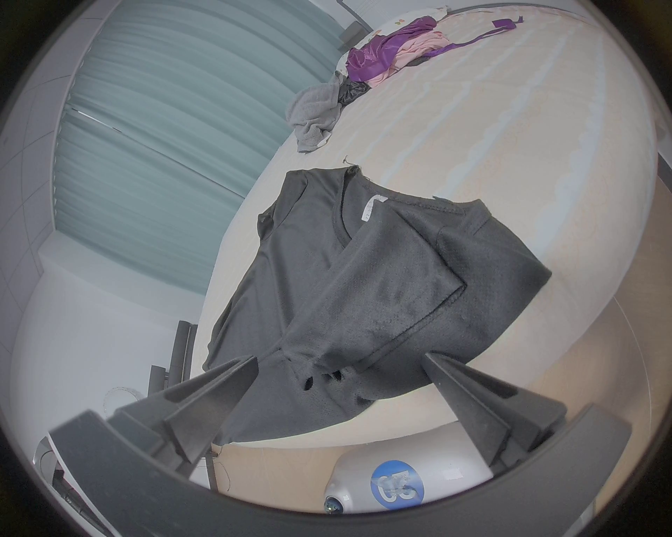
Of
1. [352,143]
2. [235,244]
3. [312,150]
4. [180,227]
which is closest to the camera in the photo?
[352,143]

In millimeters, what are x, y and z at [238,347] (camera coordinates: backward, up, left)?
(-290, -145, 177)

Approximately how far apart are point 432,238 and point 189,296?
2.897m

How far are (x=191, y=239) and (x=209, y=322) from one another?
163.1cm

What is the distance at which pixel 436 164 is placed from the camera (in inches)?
5.42

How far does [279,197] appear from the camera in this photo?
1.215 feet

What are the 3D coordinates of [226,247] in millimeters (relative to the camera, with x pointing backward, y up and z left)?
(-915, 115, 609)

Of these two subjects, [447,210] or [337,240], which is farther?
[337,240]

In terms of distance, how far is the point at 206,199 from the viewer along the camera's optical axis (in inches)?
56.95

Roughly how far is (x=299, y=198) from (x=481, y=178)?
295mm

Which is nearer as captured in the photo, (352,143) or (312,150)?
(352,143)

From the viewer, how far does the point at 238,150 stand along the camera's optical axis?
125.0 cm

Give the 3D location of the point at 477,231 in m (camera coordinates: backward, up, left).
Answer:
(-0.091, 0.022, -0.086)

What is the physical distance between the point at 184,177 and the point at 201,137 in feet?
1.310

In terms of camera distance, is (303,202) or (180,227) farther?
(180,227)

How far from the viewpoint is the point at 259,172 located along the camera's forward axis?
1.451 metres

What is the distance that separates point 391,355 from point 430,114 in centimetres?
26.2

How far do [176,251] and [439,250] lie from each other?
2.507 metres

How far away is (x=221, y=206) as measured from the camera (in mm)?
1549

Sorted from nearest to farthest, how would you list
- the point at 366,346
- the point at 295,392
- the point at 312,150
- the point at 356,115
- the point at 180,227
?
the point at 366,346 → the point at 295,392 → the point at 356,115 → the point at 312,150 → the point at 180,227

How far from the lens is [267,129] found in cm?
120.7

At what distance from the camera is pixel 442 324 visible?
3.53 inches

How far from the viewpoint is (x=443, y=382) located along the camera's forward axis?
0.066 metres
